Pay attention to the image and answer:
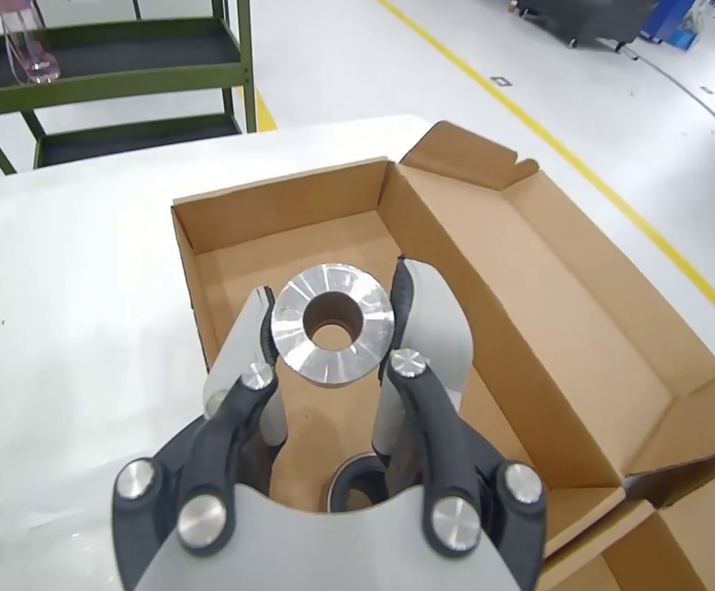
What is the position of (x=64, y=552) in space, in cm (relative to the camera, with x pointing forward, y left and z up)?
(19.9, 18.8, -16.6)

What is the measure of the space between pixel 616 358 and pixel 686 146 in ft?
8.02

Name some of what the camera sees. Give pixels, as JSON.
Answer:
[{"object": "black ring", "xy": [357, 484]}, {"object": "metal ring", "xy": [290, 338]}]

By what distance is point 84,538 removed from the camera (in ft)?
0.67

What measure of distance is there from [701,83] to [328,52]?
10.104ft

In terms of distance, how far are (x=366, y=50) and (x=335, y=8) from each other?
2.254 feet

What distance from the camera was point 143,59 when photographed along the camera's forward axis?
2.706 ft

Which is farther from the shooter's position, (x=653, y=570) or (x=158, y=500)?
(x=653, y=570)

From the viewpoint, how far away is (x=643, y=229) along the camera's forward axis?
1.38 meters

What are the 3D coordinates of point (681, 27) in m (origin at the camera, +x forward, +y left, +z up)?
(2.815, -3.014, 2.476)

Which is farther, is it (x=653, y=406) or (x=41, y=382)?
(x=653, y=406)

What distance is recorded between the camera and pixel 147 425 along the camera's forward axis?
246 mm

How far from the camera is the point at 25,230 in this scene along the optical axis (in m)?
0.32

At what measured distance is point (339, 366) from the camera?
108mm

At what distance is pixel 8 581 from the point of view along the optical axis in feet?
0.61

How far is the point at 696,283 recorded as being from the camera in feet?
4.11

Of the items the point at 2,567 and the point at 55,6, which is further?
the point at 55,6

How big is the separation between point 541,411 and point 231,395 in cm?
23.7
